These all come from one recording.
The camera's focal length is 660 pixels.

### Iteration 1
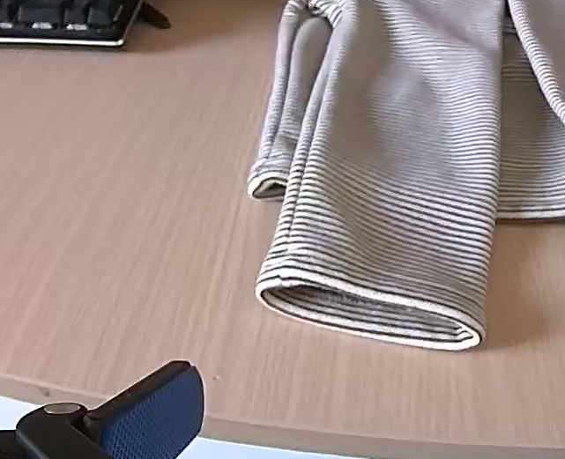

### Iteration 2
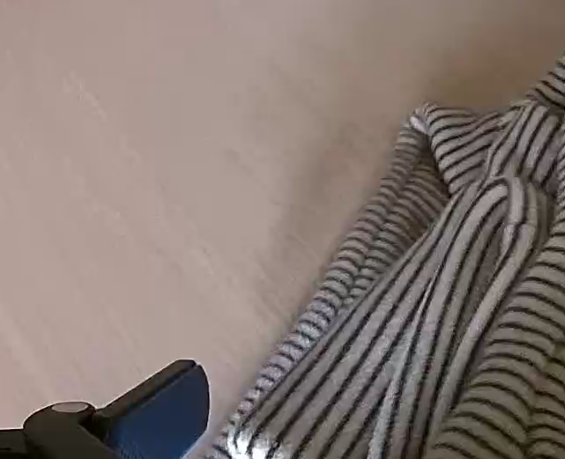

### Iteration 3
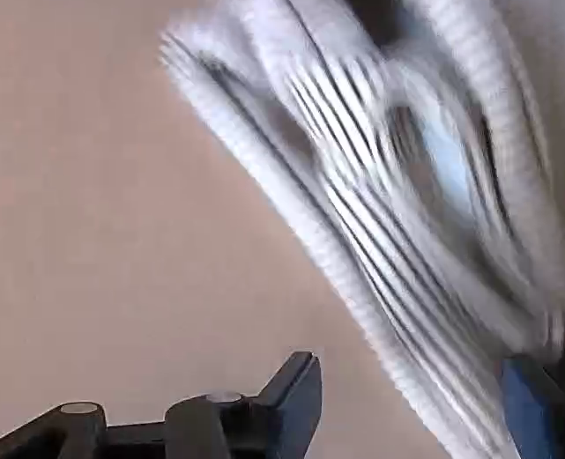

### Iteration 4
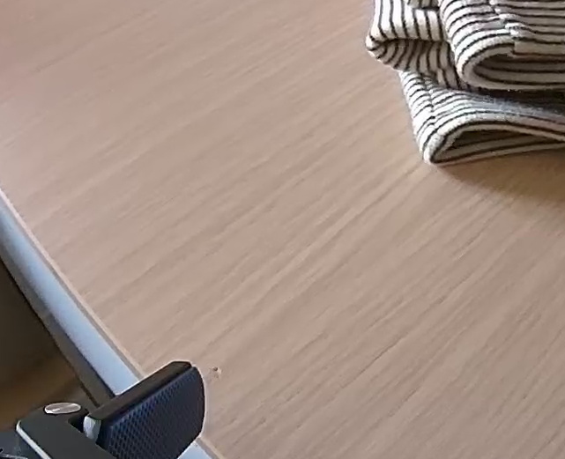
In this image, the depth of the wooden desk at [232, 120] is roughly 0.248m.
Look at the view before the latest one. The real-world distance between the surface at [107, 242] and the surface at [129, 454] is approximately 0.101m.
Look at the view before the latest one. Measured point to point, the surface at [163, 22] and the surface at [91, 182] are 0.071m apart.
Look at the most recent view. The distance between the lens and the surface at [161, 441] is 0.118m.
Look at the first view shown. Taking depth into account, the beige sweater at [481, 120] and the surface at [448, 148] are 0.029m apart.
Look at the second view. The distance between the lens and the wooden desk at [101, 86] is 0.233m.
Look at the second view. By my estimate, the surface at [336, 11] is 0.272m from the camera.
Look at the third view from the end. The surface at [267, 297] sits 0.200m from the camera.
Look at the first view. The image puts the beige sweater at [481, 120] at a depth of 0.348m.
